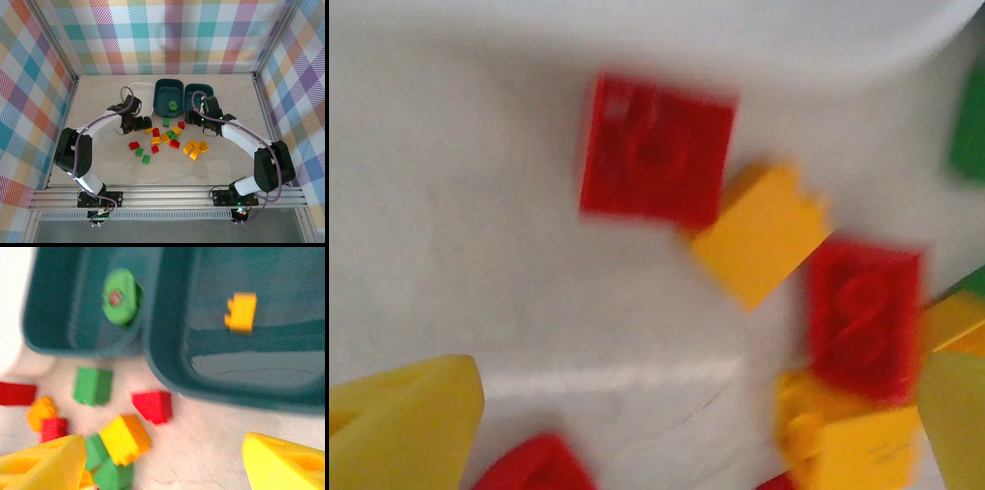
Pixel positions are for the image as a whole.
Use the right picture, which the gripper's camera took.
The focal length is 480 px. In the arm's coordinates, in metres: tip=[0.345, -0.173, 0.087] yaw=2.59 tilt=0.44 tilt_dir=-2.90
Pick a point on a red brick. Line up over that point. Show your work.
Red brick: pixel (657, 149)
Going straight down, the gripper lands at: (632, 279)
Offset right in the image ≈ -0.001 m
Offset up in the image ≈ 0.044 m
Image right, in the arm's axes = (cos(yaw), sin(yaw)) = (cos(2.59), sin(2.59)) = (-0.852, 0.524)
Image up, in the arm's axes = (-sin(yaw), cos(yaw)) = (-0.524, -0.852)
Move = offset right × image right + offset up × image up = -0.001 × (-0.852, 0.524) + 0.044 × (-0.524, -0.852) = (-0.022, -0.038) m
New position = tip + move = (0.345, -0.173) + (-0.022, -0.038) = (0.323, -0.211) m
Length of the move = √((-0.022)² + (-0.038)²) = 0.044 m
Lined up already (within 0.02 m)? 0.044 ≥ 0.02, so no
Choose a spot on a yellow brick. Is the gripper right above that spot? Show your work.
Yellow brick: pixel (758, 231)
Going straight down, the gripper lands at: (632, 279)
Offset right in the image ≈ 0.036 m
Offset up in the image ≈ 0.016 m
Image right, in the arm's axes = (cos(yaw), sin(yaw)) = (cos(2.59), sin(2.59)) = (-0.852, 0.524)
Image up, in the arm's axes = (-sin(yaw), cos(yaw)) = (-0.524, -0.852)
Move = offset right × image right + offset up × image up = 0.036 × (-0.852, 0.524) + 0.016 × (-0.524, -0.852) = (-0.039, 0.005) m
New position = tip + move = (0.345, -0.173) + (-0.039, 0.005) = (0.306, -0.168) m
Length of the move = √((-0.039)² + 0.005²) = 0.039 m
Lined up (within 0.02 m)? 0.039 ≥ 0.02, so no
